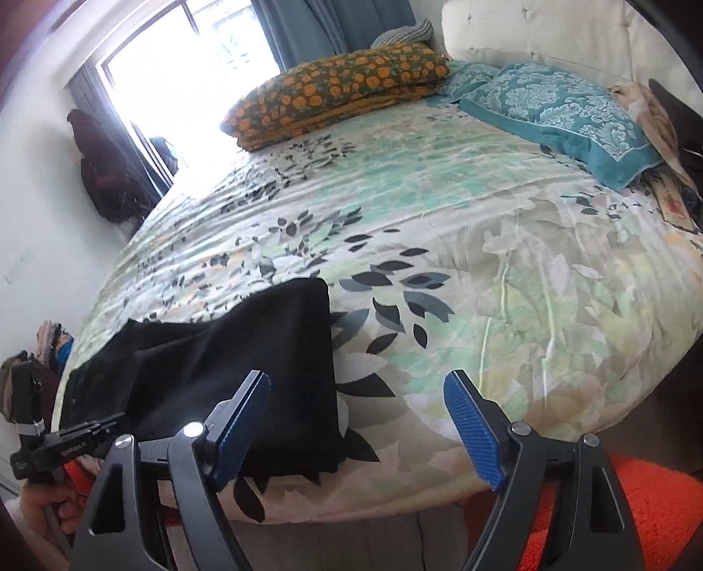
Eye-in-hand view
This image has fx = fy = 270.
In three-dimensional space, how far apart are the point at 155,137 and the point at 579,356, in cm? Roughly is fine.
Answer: 373 cm
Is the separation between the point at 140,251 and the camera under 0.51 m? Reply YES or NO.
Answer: NO
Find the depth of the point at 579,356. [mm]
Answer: 159 mm
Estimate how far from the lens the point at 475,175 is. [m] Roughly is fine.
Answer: 0.38 m
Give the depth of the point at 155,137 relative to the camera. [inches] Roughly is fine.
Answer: 81 in
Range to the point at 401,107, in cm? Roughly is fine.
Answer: 84 cm
